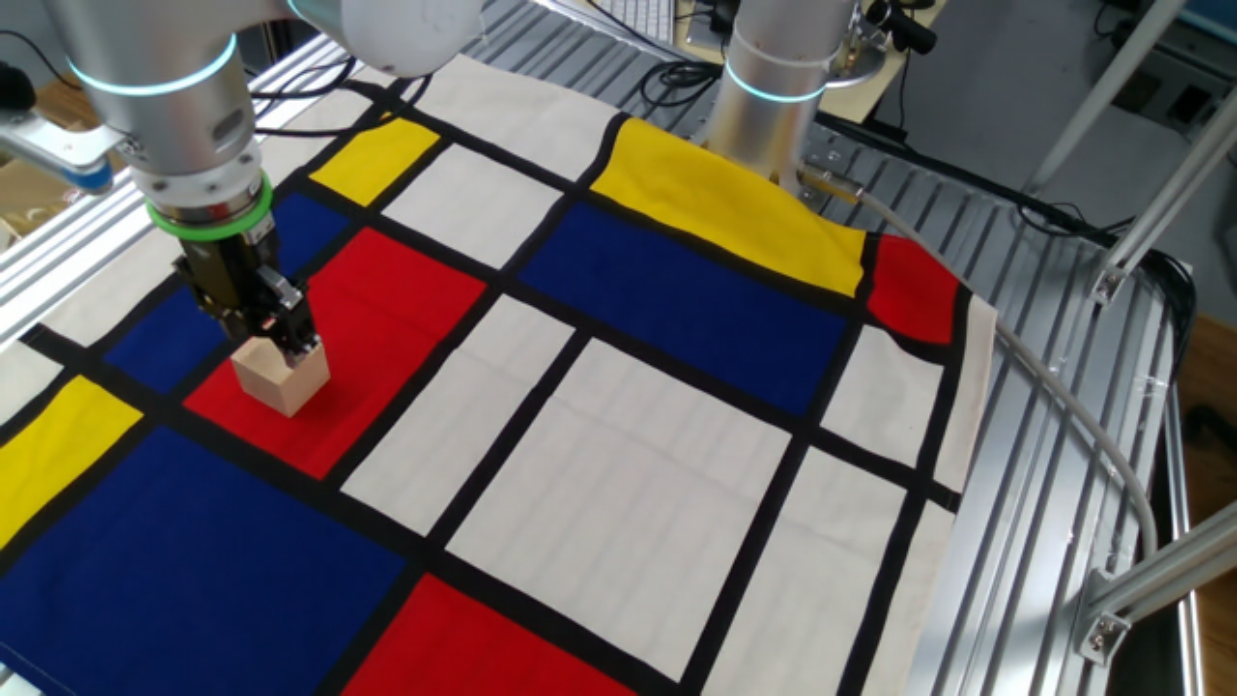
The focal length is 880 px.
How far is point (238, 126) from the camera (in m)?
0.600
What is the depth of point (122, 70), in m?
0.523
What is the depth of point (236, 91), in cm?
58.6
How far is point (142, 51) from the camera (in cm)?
51.5
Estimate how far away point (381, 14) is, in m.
0.491
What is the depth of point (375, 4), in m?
0.487
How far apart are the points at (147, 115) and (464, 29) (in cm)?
20.7
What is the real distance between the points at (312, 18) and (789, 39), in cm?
58.2
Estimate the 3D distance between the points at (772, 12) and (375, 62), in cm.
56.0
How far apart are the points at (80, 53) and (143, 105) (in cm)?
4.3
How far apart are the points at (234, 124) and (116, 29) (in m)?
0.103
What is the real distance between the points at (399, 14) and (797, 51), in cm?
58.4
